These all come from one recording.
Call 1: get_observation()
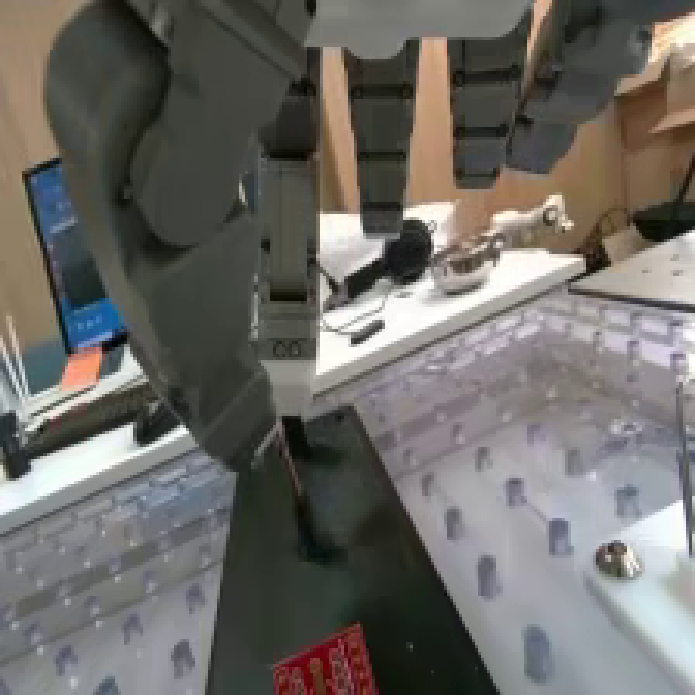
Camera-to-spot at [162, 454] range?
56.5 cm
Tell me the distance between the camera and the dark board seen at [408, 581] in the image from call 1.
12.5 cm
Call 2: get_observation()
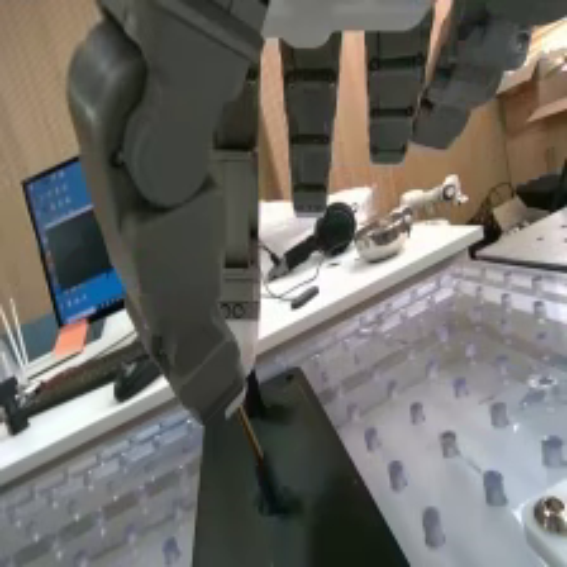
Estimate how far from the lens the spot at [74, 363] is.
104.6 cm
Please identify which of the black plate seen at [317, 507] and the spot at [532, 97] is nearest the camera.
the black plate seen at [317, 507]
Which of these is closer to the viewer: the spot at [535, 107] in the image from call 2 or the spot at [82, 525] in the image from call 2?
the spot at [82, 525] in the image from call 2
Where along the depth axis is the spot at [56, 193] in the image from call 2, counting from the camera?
90.0 cm
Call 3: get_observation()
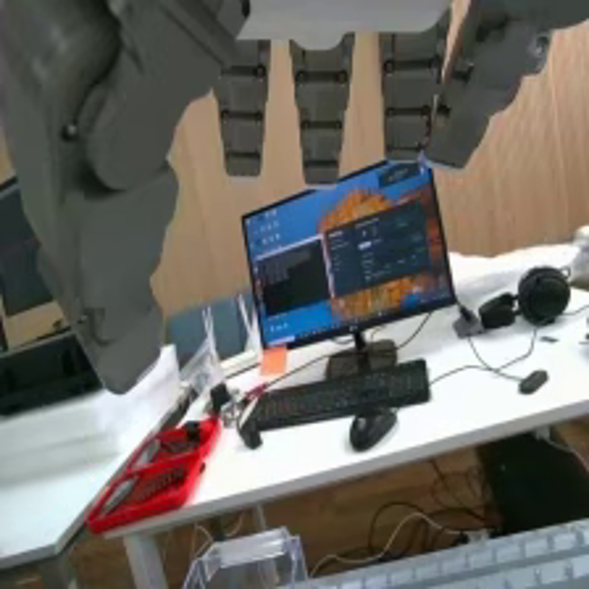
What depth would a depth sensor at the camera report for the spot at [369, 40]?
250.9 cm
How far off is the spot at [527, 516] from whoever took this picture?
77.1 cm
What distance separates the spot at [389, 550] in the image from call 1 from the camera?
13.8 cm
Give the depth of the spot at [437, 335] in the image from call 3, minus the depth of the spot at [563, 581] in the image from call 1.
91.7 cm
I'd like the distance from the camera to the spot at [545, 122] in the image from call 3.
225.7 cm
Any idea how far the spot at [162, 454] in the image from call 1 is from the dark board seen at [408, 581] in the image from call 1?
51.9 cm
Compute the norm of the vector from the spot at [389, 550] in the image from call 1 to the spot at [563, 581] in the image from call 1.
5.1 cm
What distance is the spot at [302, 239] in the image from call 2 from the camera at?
102.5 cm
